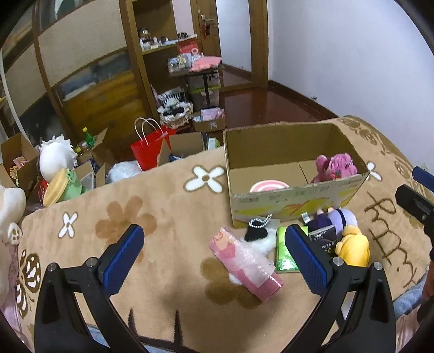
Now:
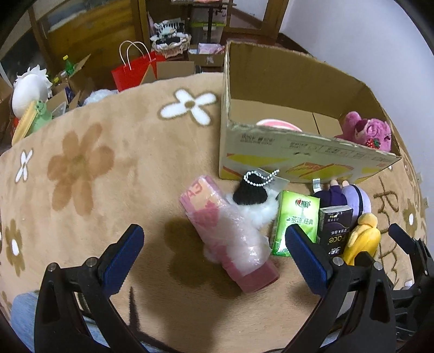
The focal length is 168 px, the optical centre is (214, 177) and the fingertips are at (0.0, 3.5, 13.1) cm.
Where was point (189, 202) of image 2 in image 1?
[215, 245]
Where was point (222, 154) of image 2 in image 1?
[232, 212]
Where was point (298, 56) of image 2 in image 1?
[273, 127]
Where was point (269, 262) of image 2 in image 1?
[274, 275]
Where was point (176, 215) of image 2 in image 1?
[208, 255]
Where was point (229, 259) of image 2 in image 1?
[246, 277]
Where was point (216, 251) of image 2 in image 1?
[238, 275]
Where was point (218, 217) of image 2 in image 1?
[235, 251]
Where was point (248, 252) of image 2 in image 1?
[258, 270]
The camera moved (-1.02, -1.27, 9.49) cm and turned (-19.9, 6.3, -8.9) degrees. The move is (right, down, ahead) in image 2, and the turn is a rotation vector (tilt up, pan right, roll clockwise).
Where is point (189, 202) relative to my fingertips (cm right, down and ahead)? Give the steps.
In image 1: (215, 245)
Lens distortion: too large to triangulate
Estimated depth ≈ 17.6 cm
Right of the camera = (x - centre x) × depth / focal length = (189 - 214) × 17.6 / 168 = -2.6 cm
Down from the camera = (y - centre y) × depth / focal length = (202 - 177) × 17.6 / 168 = 2.6 cm
From the fingertips = (right, down, depth) - fingertips = (-2.6, 2.6, 17.6) - (0.0, 3.5, 13.1) = (-2.6, -0.9, 4.5) cm
Would the fingertips close on that exact spot? no
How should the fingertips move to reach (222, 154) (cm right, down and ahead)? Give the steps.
In image 1: (232, 212)
Lens distortion: small
Corrected for the turn = (232, 212) rotated by (19.9, -6.3, 8.9) degrees = (212, 154)
Shift in x = 212 - 222 = -10 px
Pixels from centre = 212 - 214 = -2 px
Depth = (focal length × move right - pixels from centre × move ahead) / shift = (168 × (-1.02) - (-2) × 9.49) / (-10) = (-171.36 - (-18.98)) / (-10) = -152.38 / (-10) = 15.2 cm
Right of the camera = (x - centre x) × depth / focal length = (222 - 214) × 15.2 / 168 = 0.7 cm
Down from the camera = (y - centre y) × depth / focal length = (154 - 177) × 15.2 / 168 = -2.1 cm
From the fingertips = (right, down, depth) - fingertips = (0.7, -2.1, 15.2) - (0.0, 3.5, 13.1) = (0.7, -5.6, 2.1) cm
Would the fingertips close on that exact spot? no
